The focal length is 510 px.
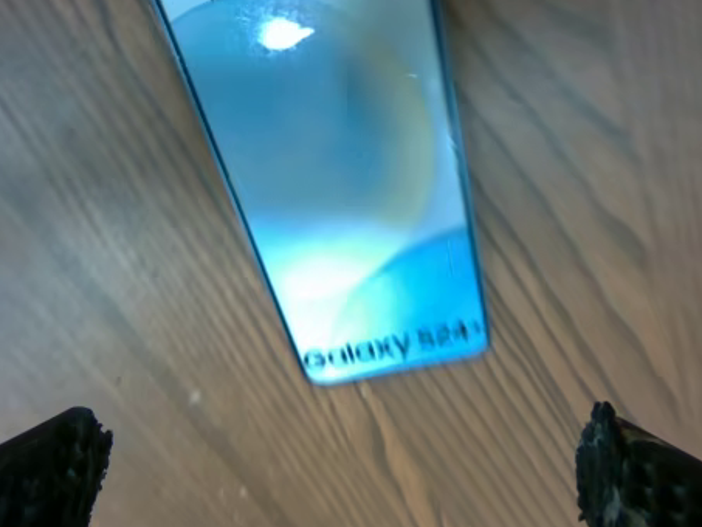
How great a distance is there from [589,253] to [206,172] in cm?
14.1

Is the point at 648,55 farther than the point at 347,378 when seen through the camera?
No

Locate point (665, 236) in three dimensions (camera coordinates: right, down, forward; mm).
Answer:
(115, -10, 183)

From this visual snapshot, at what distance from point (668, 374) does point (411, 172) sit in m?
0.149

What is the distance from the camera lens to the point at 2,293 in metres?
0.193

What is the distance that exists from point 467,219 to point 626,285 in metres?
0.075

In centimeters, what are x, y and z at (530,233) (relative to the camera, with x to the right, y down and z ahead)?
(6.5, -1.1, 18.2)

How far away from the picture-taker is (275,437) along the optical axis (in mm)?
231

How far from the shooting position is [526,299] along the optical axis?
0.642ft

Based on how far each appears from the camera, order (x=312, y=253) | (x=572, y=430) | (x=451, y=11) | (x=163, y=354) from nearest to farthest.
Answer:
(x=451, y=11) → (x=312, y=253) → (x=163, y=354) → (x=572, y=430)

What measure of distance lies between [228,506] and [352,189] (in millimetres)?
183

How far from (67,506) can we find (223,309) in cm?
11.4

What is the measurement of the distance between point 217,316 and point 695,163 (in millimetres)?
180

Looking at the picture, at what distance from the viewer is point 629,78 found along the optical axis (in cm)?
15.7

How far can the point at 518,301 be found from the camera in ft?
0.643

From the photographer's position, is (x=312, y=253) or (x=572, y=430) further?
(x=572, y=430)

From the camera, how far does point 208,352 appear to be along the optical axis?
0.679ft

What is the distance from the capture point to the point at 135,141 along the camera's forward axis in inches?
6.50

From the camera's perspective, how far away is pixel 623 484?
84 mm

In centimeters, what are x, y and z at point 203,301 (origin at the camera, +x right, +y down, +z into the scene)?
(-5.7, 1.5, 19.5)

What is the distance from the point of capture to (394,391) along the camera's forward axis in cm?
21.8

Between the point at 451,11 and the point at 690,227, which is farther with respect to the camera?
the point at 690,227

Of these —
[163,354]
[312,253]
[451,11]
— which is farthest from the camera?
[163,354]
